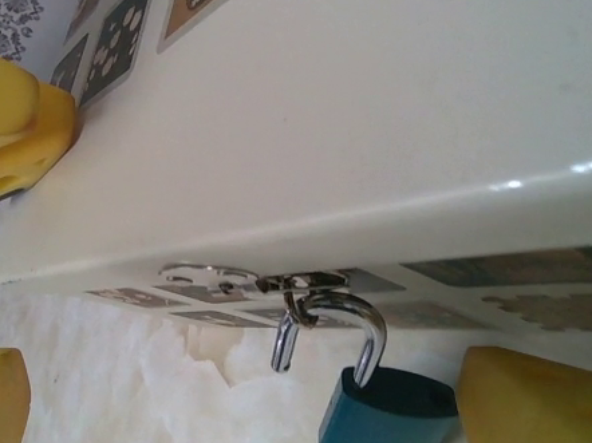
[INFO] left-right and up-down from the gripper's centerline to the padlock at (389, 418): 0.03 m to the right; 0.02 m down
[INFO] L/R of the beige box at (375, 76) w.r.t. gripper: Right
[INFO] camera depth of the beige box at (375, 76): 0.06 m
